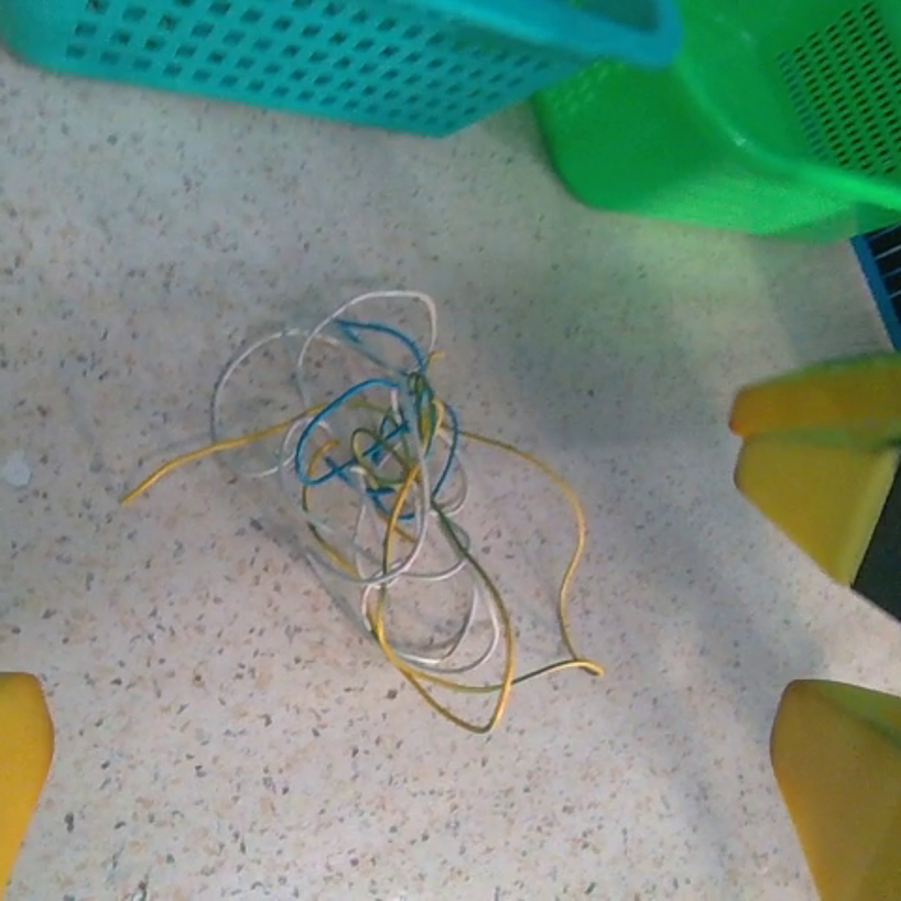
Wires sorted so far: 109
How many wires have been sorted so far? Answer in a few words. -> 109 wires
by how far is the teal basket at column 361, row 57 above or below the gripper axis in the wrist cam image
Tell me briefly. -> Estimate: 8.0 cm up.
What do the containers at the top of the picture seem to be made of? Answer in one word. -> Plastic
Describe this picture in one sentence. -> A loose tangle of yellow, blue, white and green wires lies on a pale speckled surface, with a teal basket and a green basket behind it and yellow gripper parts at the edges.
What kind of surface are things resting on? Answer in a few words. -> A pale, speckled surface
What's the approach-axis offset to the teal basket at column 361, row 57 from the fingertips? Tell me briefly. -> Roughly 22.1 cm ahead of the tips.
